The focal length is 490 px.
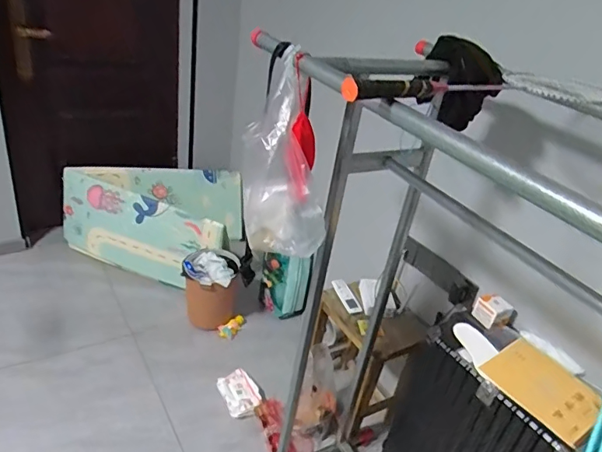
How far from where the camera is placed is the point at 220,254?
2.254 metres

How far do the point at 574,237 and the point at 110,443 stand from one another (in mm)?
1651

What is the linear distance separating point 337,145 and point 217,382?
4.079 feet

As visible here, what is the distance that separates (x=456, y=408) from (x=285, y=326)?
108.6 centimetres

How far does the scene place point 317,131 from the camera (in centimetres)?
107.4

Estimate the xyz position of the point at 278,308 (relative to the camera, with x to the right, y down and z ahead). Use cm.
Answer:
(-11.3, 40.5, 241.0)

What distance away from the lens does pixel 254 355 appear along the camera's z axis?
2.217m

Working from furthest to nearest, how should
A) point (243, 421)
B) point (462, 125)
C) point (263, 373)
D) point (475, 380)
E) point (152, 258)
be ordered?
1. point (152, 258)
2. point (263, 373)
3. point (243, 421)
4. point (475, 380)
5. point (462, 125)

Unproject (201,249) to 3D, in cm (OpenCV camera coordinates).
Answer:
(-46.1, 10.8, 226.6)

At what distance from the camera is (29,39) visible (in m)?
2.054

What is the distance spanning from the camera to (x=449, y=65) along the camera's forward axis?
105.6cm

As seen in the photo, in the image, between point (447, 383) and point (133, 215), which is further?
point (133, 215)

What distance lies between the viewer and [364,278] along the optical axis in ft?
6.097

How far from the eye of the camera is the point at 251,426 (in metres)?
1.802

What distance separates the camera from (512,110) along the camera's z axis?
1.392 metres

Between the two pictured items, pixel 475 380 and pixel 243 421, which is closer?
pixel 475 380

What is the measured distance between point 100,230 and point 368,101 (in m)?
2.114

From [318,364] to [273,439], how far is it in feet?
1.271

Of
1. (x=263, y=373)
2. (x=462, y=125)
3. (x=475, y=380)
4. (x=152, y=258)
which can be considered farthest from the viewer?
(x=152, y=258)

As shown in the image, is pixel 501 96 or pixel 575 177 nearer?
pixel 575 177

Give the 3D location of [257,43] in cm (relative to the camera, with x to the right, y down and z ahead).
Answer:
(-9.7, -41.0, 110.5)

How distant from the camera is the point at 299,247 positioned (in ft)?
3.333

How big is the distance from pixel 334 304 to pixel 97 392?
983 millimetres
